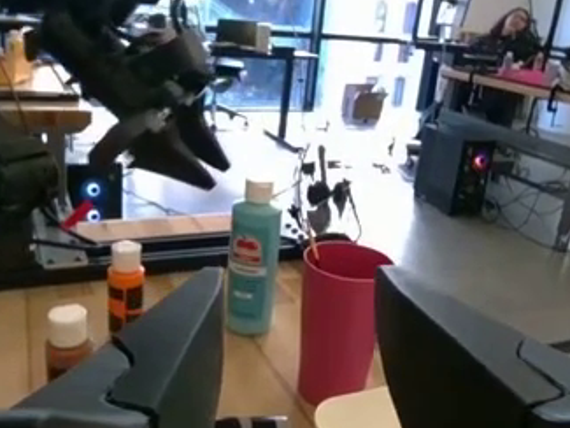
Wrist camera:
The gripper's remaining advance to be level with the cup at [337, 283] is 30 centimeters.
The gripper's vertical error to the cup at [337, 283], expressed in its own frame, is 16 centimeters down.
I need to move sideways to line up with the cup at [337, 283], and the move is 5 centimeters right.
